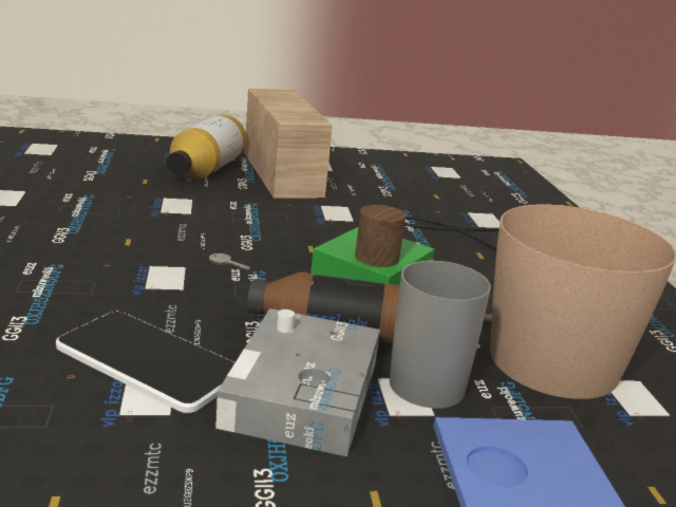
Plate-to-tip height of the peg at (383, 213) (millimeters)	48 mm
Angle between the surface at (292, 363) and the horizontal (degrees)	0 degrees
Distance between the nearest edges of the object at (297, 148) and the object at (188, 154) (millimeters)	7 mm
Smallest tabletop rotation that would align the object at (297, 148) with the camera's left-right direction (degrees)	72 degrees
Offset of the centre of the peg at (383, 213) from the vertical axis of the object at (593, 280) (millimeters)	192 mm
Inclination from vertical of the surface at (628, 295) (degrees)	5 degrees
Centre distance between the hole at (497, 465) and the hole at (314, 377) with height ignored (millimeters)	141 mm
